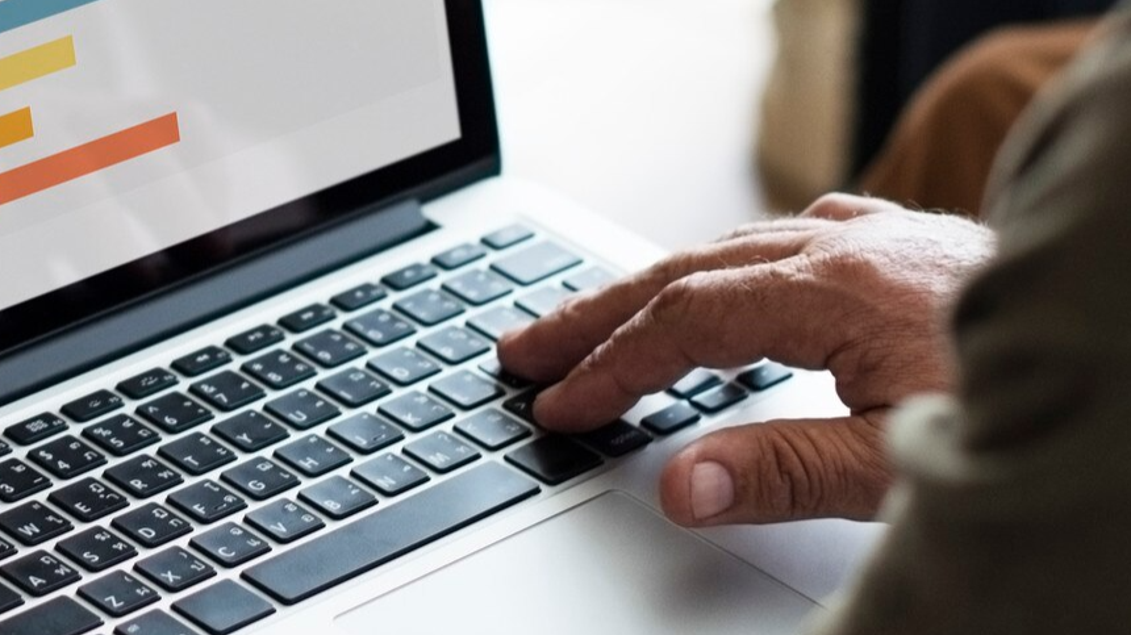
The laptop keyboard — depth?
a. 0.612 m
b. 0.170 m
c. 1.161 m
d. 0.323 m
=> c
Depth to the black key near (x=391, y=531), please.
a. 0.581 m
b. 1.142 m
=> b
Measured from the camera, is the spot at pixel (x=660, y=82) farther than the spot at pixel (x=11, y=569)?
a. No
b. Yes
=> b
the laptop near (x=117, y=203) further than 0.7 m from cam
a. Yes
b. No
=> a
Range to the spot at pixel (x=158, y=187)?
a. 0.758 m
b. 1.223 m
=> b
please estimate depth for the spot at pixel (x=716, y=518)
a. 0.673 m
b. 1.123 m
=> b
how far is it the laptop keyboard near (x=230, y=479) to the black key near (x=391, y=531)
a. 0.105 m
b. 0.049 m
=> b
